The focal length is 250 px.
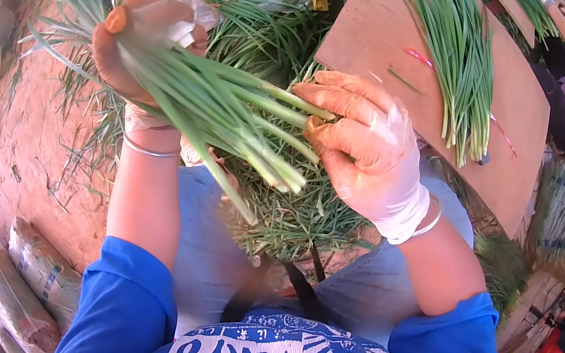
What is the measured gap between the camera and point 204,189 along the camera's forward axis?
1.238ft

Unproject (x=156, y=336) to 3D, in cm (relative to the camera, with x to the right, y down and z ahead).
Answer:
(-11.5, 15.1, 17.4)

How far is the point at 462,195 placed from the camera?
78.8 centimetres

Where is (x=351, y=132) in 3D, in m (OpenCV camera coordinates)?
(0.044, -0.028, 0.150)

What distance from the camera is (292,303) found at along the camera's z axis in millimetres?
399

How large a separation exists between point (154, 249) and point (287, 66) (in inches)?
19.49

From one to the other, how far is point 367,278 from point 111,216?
1.190 feet

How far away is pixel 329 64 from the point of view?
33.0 cm

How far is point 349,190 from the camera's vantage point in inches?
7.05

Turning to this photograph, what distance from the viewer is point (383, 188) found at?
16.2 cm

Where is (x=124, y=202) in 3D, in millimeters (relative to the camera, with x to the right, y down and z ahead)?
(-165, 27, 221)

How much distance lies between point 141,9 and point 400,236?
27.6 centimetres

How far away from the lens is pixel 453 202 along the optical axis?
305 millimetres

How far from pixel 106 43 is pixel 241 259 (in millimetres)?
346

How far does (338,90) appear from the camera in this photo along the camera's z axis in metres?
0.167

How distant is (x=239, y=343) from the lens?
0.632ft
